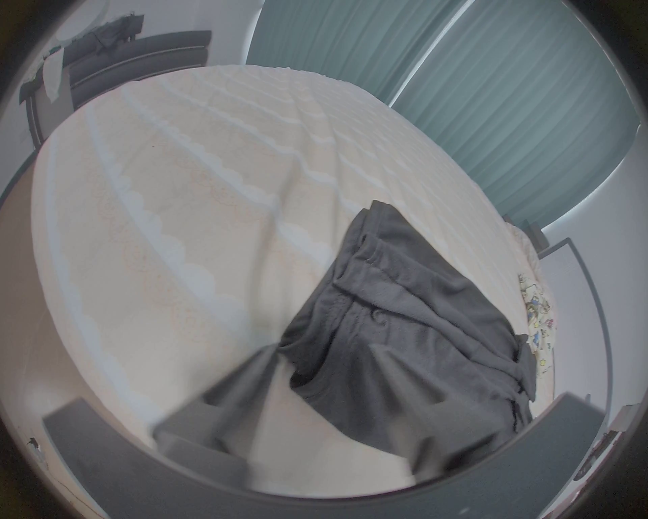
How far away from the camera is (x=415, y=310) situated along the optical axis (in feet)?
0.427

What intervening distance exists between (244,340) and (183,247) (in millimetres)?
71

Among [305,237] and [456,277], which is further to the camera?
[456,277]

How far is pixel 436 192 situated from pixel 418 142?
1.324 ft

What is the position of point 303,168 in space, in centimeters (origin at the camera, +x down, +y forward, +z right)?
(-9.9, 17.5, -2.2)

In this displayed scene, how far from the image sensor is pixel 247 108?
0.201 metres

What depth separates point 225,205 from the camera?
120mm

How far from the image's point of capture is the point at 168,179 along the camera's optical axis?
4.23 inches

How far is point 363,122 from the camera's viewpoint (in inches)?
14.50

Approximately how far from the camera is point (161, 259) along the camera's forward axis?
0.280 feet

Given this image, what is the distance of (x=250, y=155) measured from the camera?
0.155 m

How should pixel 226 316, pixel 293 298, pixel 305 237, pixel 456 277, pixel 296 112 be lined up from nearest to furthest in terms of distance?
1. pixel 226 316
2. pixel 293 298
3. pixel 305 237
4. pixel 456 277
5. pixel 296 112

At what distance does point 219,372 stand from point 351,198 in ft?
0.622

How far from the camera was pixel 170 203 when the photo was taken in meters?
0.101

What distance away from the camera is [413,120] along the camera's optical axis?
107.3 centimetres

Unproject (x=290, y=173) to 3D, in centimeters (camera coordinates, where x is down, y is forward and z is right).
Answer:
(-8.6, 16.3, -3.3)

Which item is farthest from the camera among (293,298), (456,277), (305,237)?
(456,277)

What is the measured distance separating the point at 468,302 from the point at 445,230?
128 mm

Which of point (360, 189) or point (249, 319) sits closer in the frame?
point (249, 319)

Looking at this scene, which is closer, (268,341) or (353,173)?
(268,341)

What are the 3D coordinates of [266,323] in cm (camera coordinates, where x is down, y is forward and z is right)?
(3.8, 9.7, -3.4)

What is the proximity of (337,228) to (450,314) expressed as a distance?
14.8cm

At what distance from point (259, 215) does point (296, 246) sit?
0.125 ft
